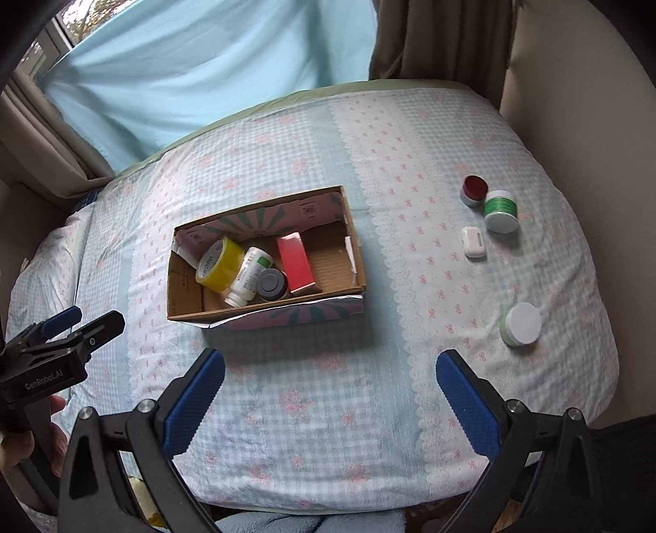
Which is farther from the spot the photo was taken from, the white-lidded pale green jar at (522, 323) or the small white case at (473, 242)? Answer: small white case
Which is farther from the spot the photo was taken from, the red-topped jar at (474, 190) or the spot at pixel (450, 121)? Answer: spot at pixel (450, 121)
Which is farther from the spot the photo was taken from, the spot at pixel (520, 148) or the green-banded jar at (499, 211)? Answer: spot at pixel (520, 148)
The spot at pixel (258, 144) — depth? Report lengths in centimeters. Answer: 56.2
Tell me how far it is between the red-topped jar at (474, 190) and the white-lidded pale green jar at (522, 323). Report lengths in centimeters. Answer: 25.8
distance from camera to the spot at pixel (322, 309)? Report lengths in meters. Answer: 0.354
